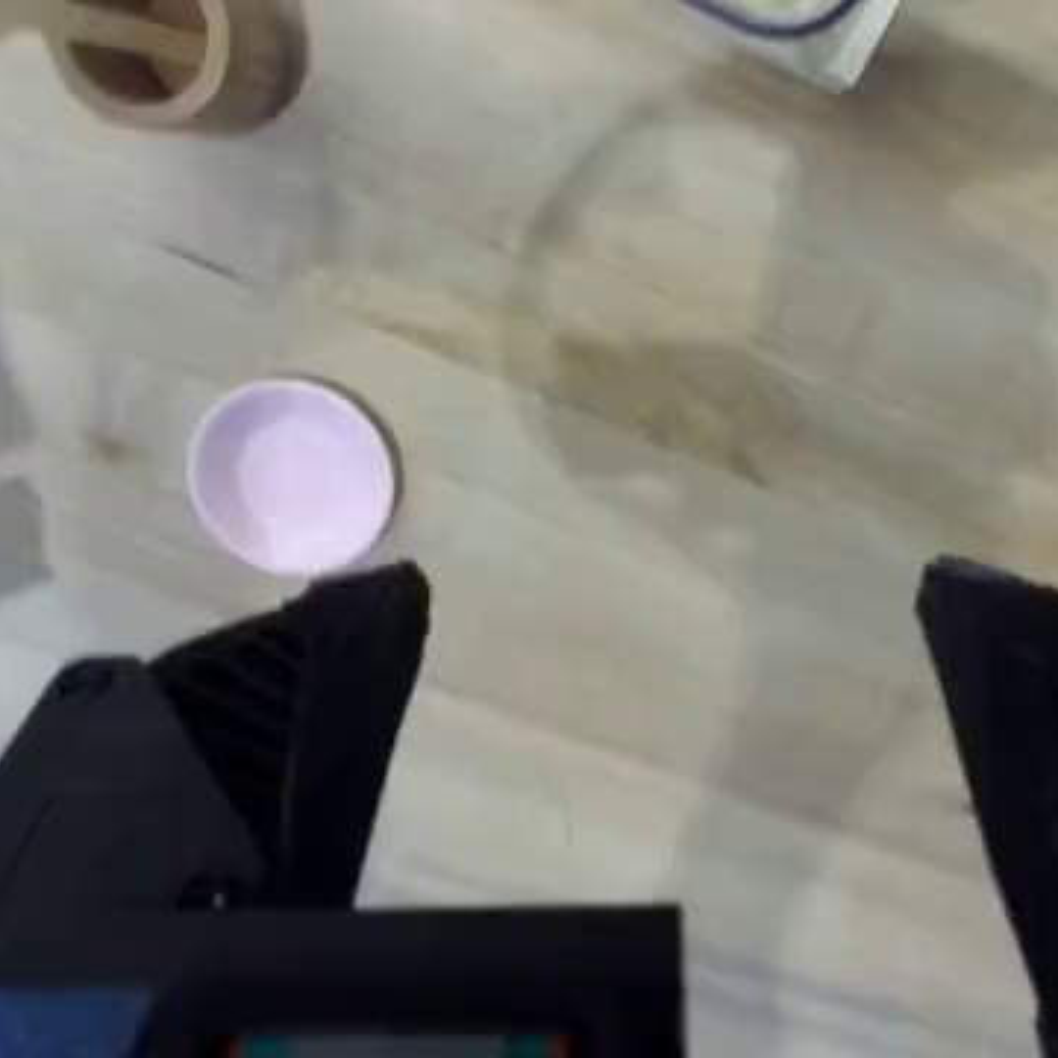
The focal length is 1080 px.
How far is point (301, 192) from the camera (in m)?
0.400
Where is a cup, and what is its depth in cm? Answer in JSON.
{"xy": [183, 54], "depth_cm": 35.6}
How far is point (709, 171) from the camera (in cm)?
40.3
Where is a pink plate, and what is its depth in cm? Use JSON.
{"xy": [295, 468], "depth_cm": 42.5}
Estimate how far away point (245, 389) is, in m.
0.409
